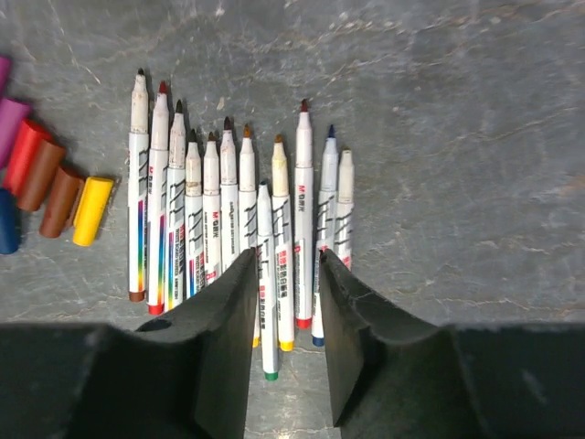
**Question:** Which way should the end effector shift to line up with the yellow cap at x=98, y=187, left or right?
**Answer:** The yellow cap at x=98, y=187? left.

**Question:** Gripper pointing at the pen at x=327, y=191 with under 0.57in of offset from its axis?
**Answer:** No

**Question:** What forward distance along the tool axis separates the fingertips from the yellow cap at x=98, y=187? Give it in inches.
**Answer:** It's 2.1in.

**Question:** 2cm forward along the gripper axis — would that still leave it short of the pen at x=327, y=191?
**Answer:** Yes

